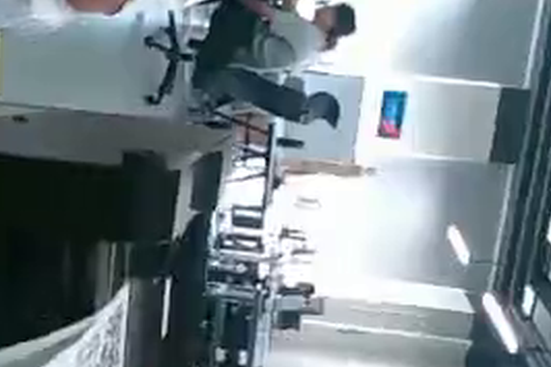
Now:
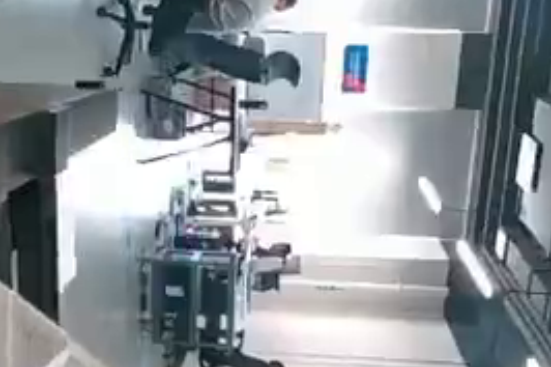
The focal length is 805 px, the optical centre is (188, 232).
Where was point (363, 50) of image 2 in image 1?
[401, 97]
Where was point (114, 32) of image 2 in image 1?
[160, 62]
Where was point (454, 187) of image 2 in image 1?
[484, 240]
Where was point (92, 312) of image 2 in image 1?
hidden
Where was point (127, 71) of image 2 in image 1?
[168, 101]
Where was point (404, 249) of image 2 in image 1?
[429, 299]
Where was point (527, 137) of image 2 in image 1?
out of view
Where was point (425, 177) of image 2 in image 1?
[455, 227]
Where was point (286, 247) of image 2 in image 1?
[310, 288]
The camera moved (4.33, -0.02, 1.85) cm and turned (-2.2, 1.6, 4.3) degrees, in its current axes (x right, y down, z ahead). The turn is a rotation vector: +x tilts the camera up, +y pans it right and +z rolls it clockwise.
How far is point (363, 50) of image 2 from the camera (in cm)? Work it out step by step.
Match in image 1: (401, 97)
Lens distortion: small
Without the rotation = (401, 97) rotated by (2.2, -1.6, -4.3) degrees = (367, 51)
Shift in x = 367 - 363 = 4 px, too small to triangulate
Depth by eye ≈ 629.5 cm
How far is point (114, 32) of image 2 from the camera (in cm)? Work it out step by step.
Match in image 1: (160, 62)
Lens distortion: small
Without the rotation = (160, 62) rotated by (2.2, -1.6, -4.3) degrees = (123, 33)
Shift in x = 123 - 114 = 9 px, too small to triangulate
Depth by eye ≈ 469.3 cm
